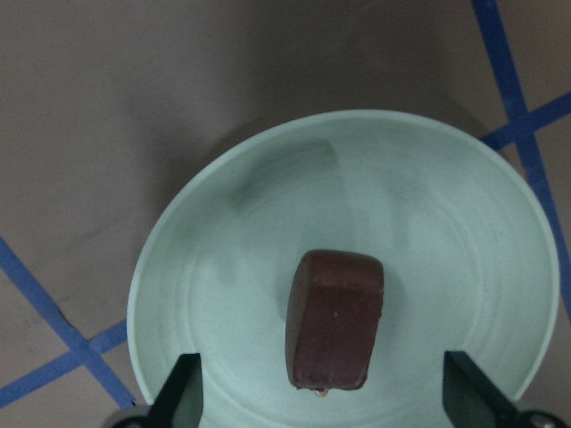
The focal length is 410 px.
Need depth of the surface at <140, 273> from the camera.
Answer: The depth is 0.17 m.
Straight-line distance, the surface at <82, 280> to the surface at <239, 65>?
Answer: Roughly 0.12 m in a straight line.
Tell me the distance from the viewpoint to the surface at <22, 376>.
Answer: That's 0.21 m.
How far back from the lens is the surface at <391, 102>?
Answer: It's about 0.19 m away.
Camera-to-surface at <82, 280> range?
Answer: Maybe 0.20 m.
